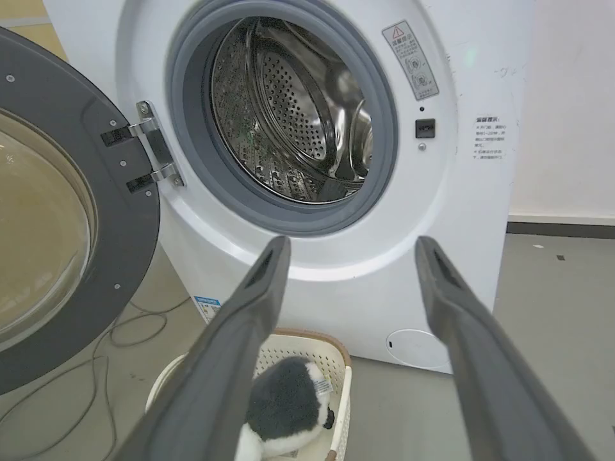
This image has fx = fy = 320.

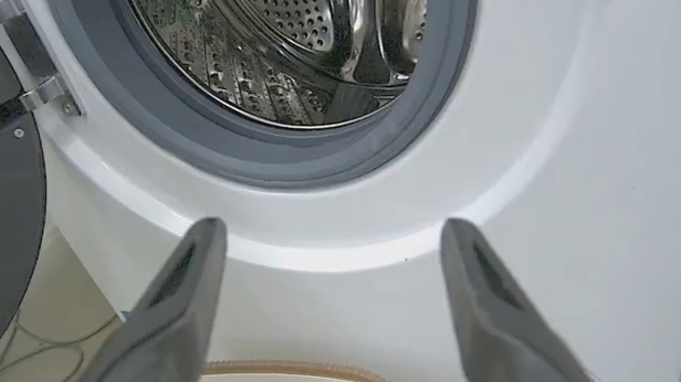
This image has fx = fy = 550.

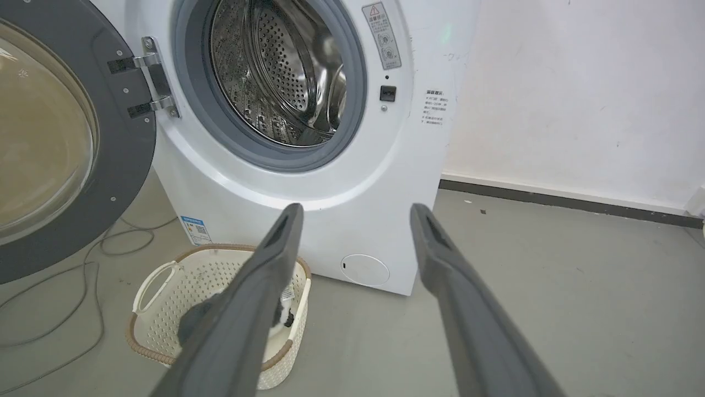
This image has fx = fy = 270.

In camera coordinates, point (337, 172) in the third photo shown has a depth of 49.8cm.
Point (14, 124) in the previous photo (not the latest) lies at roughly 45.2cm from the camera.
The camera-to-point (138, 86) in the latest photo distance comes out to 44.4cm.
